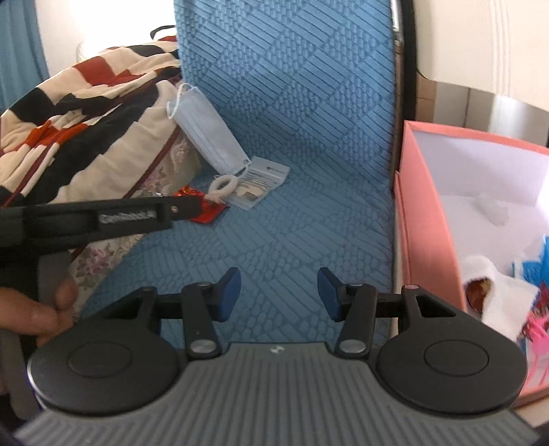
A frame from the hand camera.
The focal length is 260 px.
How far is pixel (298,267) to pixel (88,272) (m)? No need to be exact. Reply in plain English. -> The distance of pixel (298,267) from pixel (88,272) is about 0.29 metres.
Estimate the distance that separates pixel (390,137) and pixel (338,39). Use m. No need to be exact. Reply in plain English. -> The distance from pixel (390,137) to pixel (338,39) is 0.16 metres.
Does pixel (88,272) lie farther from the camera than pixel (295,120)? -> no
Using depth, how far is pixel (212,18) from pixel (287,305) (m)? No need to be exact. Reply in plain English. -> The distance separating pixel (212,18) and pixel (287,305) is roughly 0.43 metres.
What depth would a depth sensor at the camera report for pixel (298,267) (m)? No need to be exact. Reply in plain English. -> Measured from the camera, pixel (298,267) is 0.29 metres away.
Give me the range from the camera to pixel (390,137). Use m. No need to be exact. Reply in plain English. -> The range from the camera to pixel (390,137) is 0.34 metres.
